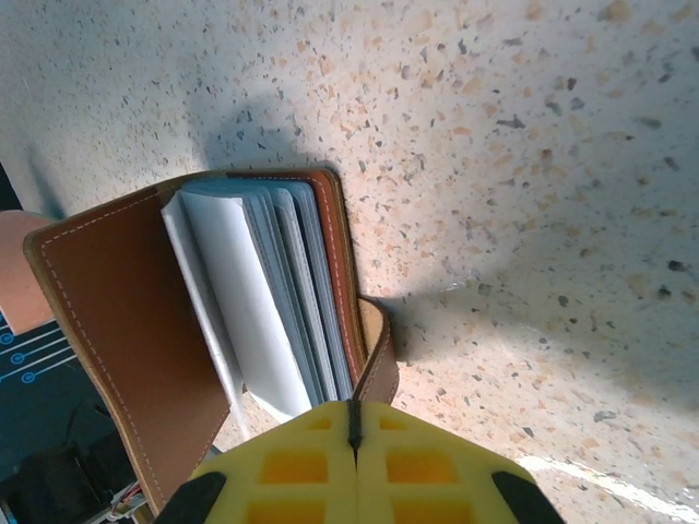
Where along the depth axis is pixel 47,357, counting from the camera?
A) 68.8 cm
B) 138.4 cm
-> A)
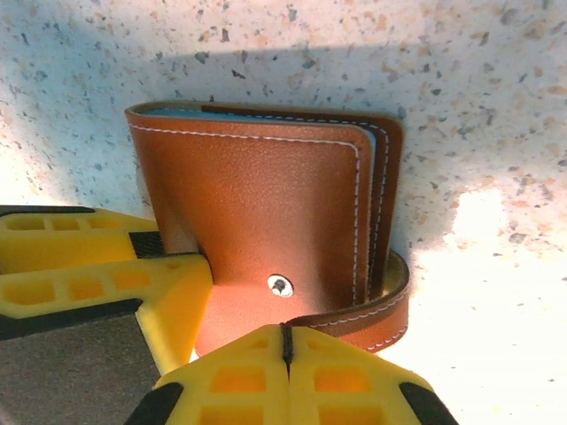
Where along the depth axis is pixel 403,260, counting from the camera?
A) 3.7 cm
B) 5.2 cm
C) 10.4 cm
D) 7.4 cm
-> C)
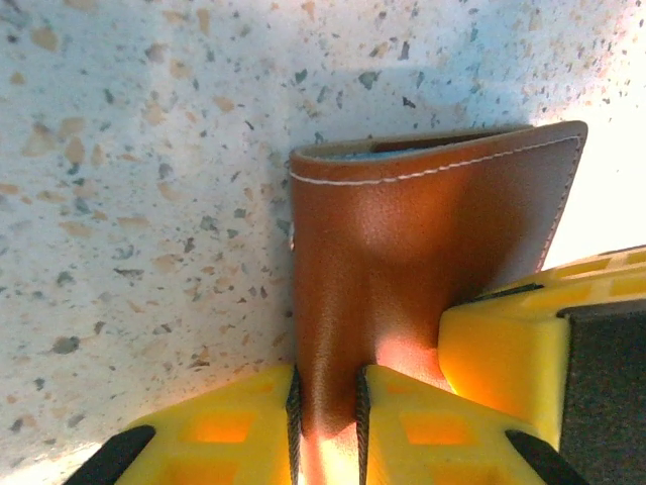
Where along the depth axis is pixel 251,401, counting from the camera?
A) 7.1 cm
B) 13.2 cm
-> A)
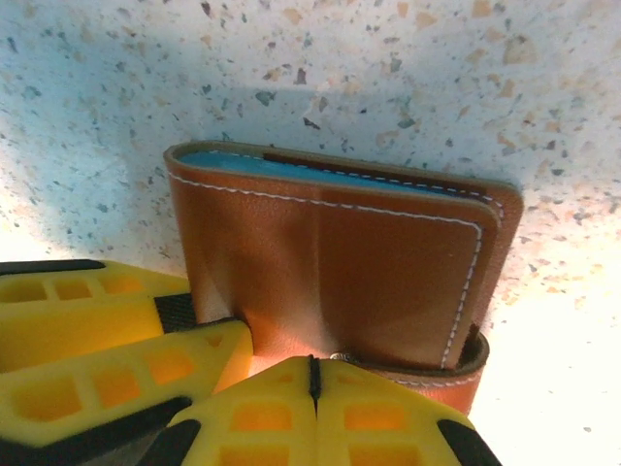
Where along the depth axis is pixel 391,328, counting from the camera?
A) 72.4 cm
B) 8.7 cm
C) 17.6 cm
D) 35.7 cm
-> B)
